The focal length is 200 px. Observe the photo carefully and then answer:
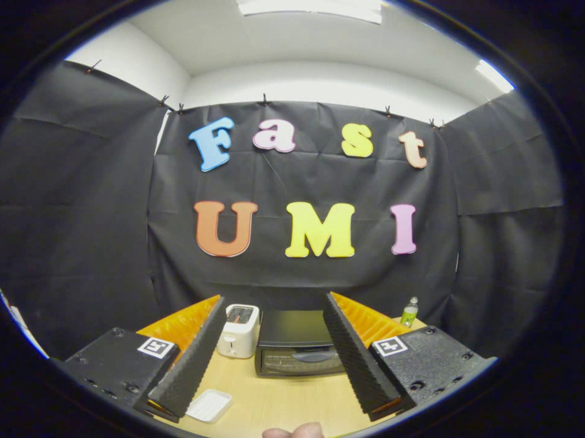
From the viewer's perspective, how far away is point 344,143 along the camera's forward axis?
108.0cm

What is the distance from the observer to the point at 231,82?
1.186m

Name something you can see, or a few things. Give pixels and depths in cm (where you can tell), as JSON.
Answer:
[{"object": "wooden table", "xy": [276, 396]}, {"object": "small green bottle", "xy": [409, 312], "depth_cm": 65.9}, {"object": "small white tray", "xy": [209, 405]}, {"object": "white pop-up toaster", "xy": [239, 330], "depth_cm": 53.9}, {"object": "black toaster oven", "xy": [295, 344], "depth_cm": 45.3}]

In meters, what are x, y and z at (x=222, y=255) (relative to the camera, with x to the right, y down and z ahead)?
(-0.371, 0.227, 0.988)

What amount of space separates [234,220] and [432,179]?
1.314m

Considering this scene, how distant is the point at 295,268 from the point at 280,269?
8.3 cm

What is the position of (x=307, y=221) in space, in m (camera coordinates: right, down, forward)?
(0.079, 0.016, 1.035)

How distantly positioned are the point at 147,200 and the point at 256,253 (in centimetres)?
77.9

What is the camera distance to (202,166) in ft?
3.372

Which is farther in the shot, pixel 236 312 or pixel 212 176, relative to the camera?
pixel 212 176

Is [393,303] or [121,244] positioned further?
[393,303]

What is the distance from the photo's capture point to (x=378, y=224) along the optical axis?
1047mm

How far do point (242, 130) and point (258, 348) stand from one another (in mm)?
1240

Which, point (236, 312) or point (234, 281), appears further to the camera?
point (234, 281)

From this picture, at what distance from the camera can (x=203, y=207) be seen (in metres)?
1.011

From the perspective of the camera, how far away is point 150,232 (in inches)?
37.26

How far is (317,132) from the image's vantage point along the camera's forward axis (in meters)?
1.074

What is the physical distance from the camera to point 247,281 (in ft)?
3.215
